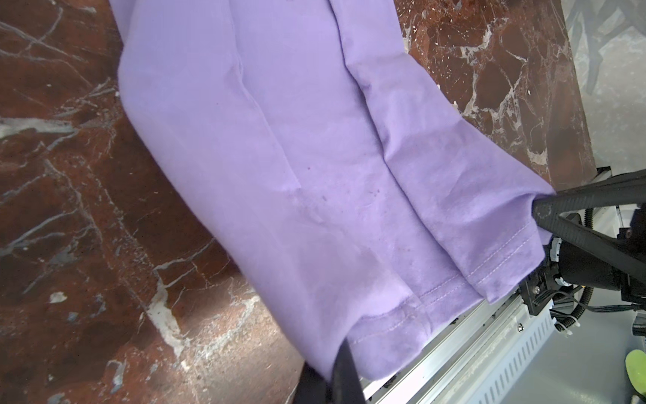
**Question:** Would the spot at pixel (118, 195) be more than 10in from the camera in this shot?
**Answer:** no

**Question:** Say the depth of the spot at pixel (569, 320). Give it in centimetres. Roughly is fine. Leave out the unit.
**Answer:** 37

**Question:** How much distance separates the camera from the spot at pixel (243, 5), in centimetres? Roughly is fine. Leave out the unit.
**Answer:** 18

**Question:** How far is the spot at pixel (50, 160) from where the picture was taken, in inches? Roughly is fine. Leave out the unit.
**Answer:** 5

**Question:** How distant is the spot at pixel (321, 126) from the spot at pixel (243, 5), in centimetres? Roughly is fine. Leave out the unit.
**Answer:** 9

